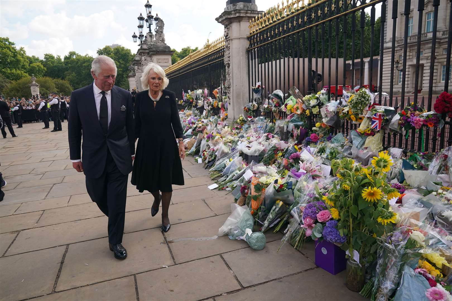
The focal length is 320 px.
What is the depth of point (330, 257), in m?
2.588
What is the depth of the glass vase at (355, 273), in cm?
232.6
